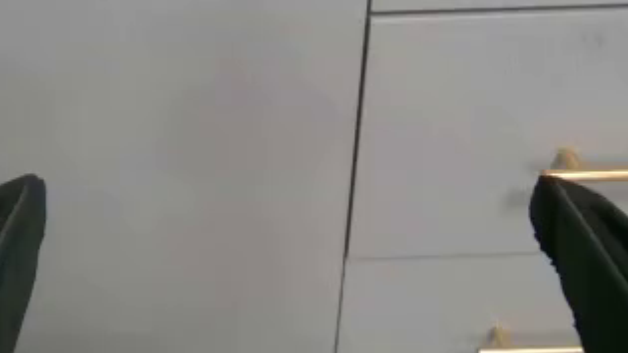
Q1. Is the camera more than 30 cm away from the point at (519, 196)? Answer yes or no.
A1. Yes

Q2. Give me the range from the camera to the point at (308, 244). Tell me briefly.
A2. Close to 62.4 cm.

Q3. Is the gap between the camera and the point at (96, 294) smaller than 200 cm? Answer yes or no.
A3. Yes

